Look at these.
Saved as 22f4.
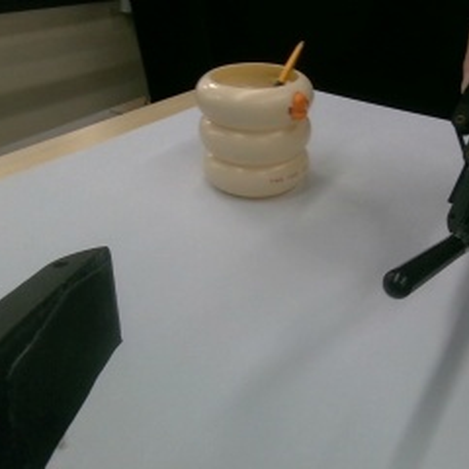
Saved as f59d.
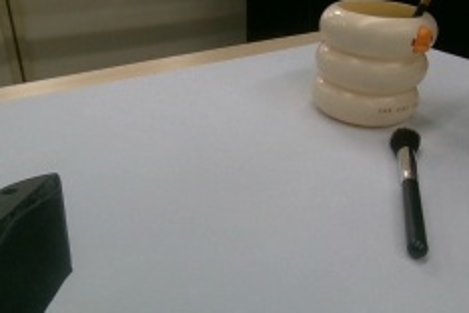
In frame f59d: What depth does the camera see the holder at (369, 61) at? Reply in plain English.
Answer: Looking through the camera, the holder at (369, 61) is about 37.2 centimetres away.
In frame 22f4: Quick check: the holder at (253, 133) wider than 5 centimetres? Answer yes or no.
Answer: Yes.
